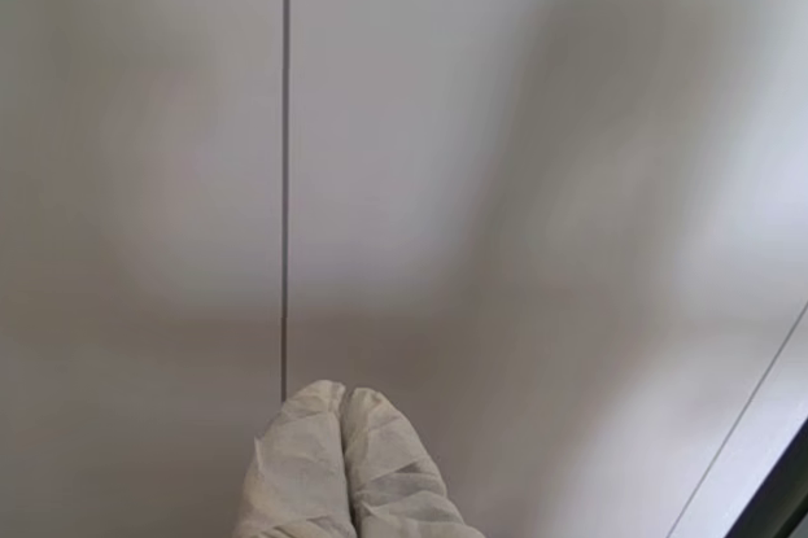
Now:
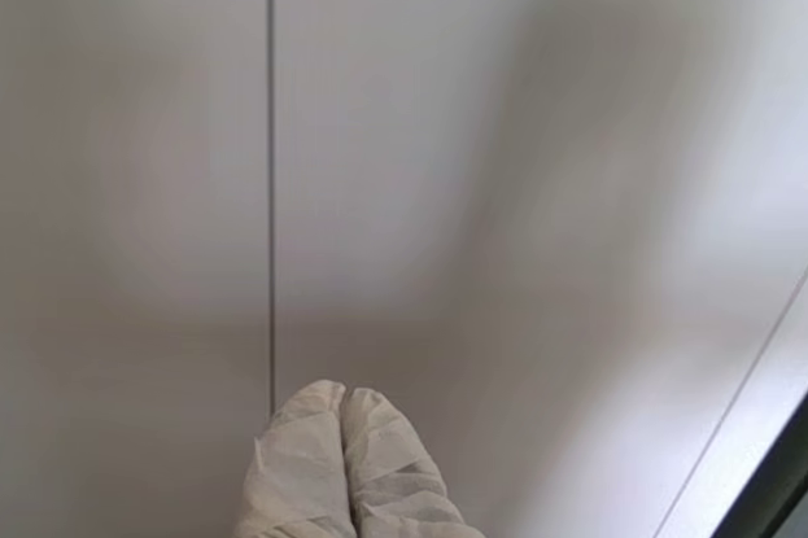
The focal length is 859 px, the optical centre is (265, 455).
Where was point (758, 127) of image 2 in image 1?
[778, 126]
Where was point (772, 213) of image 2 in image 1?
[791, 212]
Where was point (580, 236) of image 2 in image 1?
[595, 235]
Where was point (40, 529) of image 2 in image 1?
[50, 523]
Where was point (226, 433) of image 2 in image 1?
[236, 430]
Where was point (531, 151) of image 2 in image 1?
[546, 148]
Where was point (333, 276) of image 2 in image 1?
[345, 274]
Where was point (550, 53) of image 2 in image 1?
[567, 50]
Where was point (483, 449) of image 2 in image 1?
[494, 448]
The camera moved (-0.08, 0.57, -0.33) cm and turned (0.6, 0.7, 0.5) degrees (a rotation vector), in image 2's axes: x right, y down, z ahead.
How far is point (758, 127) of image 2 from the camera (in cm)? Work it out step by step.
Same point in image 1: (778, 126)
Lens distortion: small
Without the rotation = (778, 126) rotated by (-0.6, -0.7, -0.5) degrees = (759, 134)
Disparity in y = 134 − 127 = 7 px, too small to triangulate
Depth by eye ≈ 63.4 cm
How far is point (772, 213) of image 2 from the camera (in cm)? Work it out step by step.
Same point in image 1: (791, 212)
Lens distortion: small
Without the rotation = (791, 212) rotated by (-0.6, -0.7, -0.5) degrees = (773, 219)
Disparity in y = 219 − 213 = 6 px, too small to triangulate
Depth by eye ≈ 68.9 cm
